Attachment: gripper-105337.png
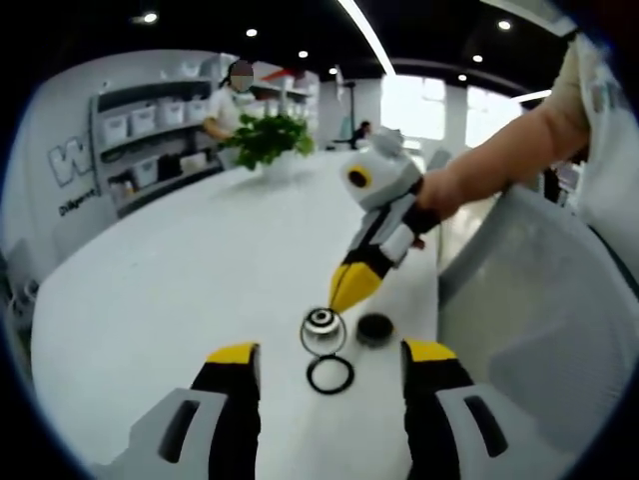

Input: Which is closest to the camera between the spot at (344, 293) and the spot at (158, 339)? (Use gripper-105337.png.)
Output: spot at (344, 293)
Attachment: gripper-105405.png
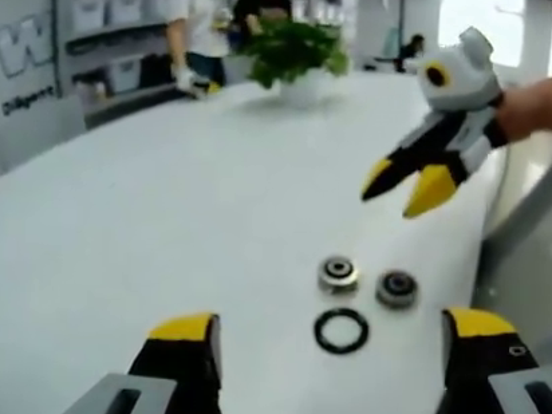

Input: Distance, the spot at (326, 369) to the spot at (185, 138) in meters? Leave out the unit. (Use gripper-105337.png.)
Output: 2.811
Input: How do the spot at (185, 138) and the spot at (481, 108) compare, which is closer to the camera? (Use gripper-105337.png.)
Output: spot at (185, 138)
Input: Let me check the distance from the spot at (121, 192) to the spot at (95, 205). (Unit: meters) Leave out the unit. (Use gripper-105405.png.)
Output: 0.059
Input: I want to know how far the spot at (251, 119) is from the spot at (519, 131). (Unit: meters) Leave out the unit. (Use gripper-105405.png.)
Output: 0.691
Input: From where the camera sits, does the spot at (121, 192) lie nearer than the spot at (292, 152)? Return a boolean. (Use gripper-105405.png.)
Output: true
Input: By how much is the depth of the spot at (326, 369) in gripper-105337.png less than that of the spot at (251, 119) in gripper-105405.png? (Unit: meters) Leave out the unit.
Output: 0.602
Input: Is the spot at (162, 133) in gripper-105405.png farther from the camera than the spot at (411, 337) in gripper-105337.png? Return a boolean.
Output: true
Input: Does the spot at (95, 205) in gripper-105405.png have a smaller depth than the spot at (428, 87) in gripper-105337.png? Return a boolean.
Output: true
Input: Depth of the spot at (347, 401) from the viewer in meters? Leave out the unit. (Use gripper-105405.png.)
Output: 0.177
